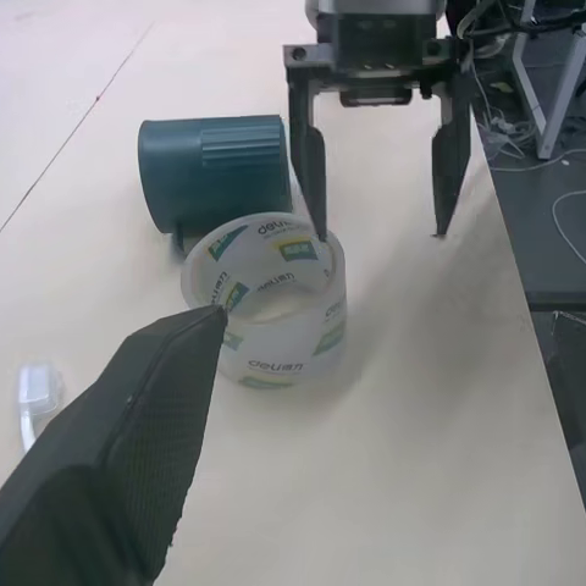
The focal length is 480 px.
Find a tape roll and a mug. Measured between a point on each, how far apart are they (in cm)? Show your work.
Tape roll: pixel (270, 300), depth ≈ 28.8 cm
Mug: pixel (213, 165), depth ≈ 30.2 cm
Difference in the image plane ≈ 9.4 cm
Depth difference = 30.2 - 28.8 = 1.4 cm
Total distance = √(difference in the image plane² + depth difference²) = √(9.4² + 1.4²) = 9.5 cm
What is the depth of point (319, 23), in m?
0.213
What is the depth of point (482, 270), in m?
0.333
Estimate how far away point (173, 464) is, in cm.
7.2
